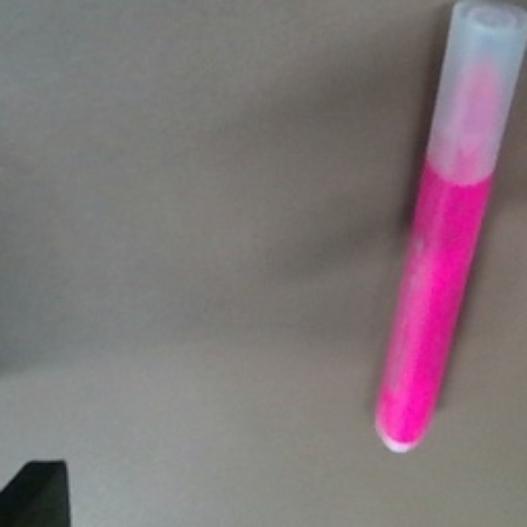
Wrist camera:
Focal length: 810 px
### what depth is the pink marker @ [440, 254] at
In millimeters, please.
194 mm

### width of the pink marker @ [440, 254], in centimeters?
1.6 cm

